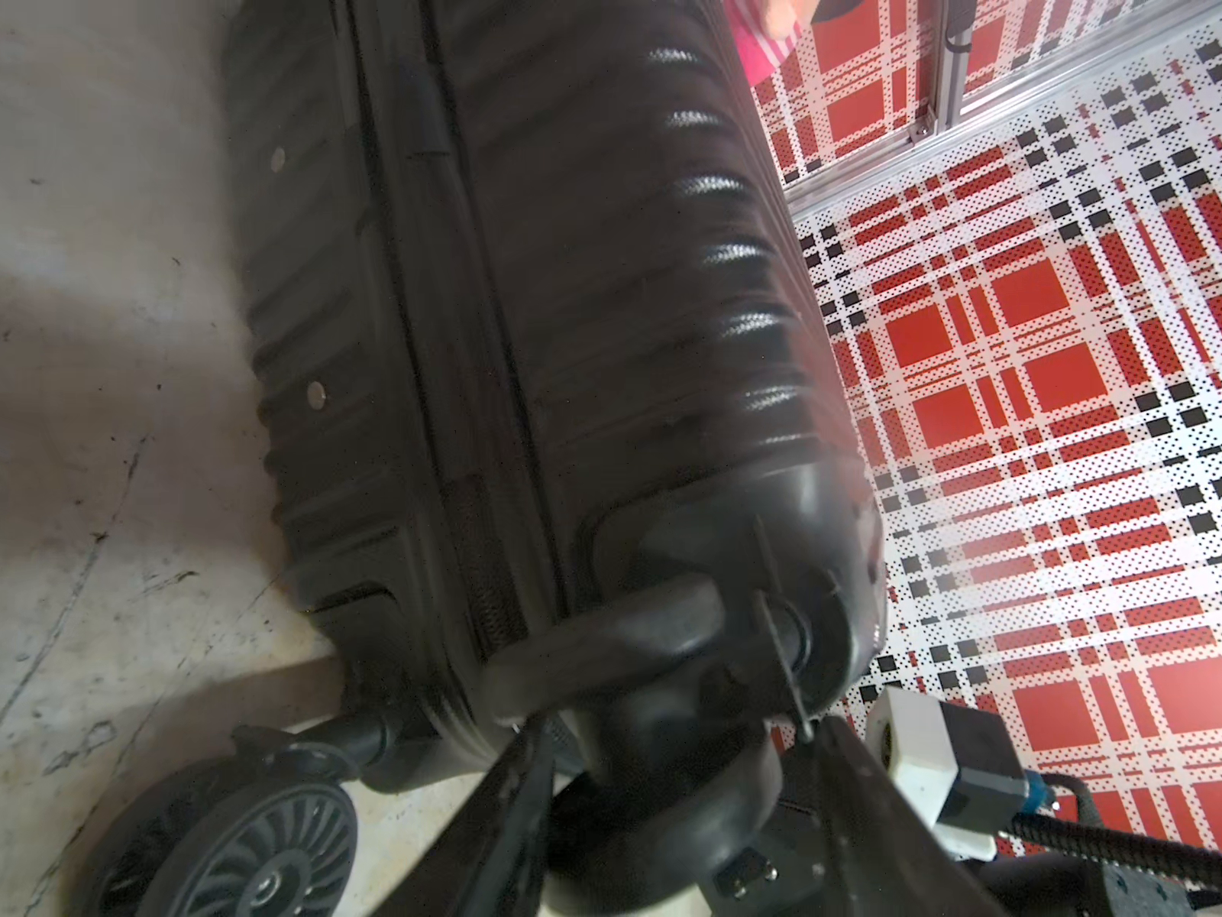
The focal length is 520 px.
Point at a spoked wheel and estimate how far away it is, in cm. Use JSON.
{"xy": [264, 857], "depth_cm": 14.0}
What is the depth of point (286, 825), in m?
0.146
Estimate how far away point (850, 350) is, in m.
0.750
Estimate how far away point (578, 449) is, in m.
0.142
